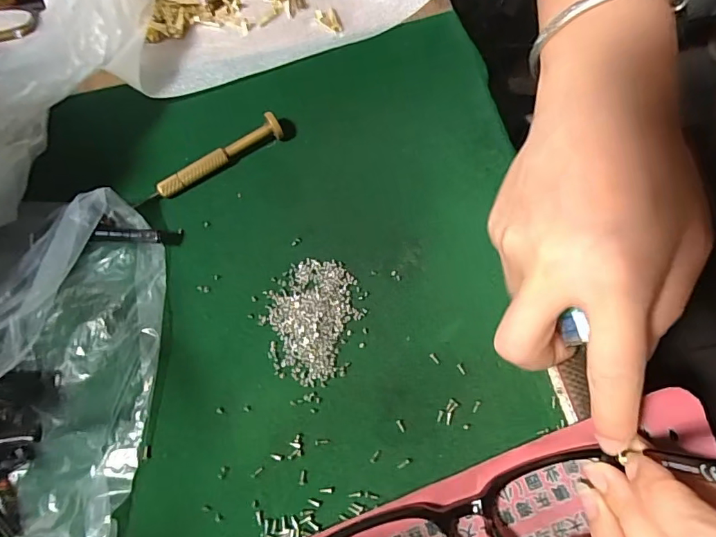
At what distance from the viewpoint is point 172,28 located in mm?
298

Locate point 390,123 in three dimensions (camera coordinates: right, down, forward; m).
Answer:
(0.019, -0.083, 0.272)

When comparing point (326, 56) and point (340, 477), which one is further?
point (326, 56)

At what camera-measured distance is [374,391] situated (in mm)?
223

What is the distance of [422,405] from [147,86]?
23.1 centimetres

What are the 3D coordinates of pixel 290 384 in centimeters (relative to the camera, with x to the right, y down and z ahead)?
(-3.2, 5.5, 22.6)

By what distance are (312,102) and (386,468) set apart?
7.94 inches

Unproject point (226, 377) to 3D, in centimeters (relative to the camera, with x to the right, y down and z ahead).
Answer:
(-6.3, 5.2, 22.9)

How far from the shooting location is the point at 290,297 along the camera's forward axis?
0.786 ft

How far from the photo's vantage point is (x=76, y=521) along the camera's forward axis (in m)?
0.208

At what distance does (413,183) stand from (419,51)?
0.293 ft

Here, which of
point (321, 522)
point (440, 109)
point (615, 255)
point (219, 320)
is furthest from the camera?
point (440, 109)

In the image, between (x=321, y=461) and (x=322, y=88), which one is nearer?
(x=321, y=461)

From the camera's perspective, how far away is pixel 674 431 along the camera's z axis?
0.209m

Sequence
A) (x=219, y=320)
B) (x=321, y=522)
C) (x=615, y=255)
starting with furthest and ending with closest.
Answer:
(x=219, y=320)
(x=321, y=522)
(x=615, y=255)

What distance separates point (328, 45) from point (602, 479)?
268mm

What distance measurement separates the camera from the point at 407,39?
0.955 ft

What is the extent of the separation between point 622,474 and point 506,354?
63 mm

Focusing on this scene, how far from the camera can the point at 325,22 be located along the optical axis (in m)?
0.299

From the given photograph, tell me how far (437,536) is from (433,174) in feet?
0.570

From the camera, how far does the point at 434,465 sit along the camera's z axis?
21.1cm

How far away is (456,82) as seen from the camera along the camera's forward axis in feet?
0.919

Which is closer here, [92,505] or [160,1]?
[92,505]
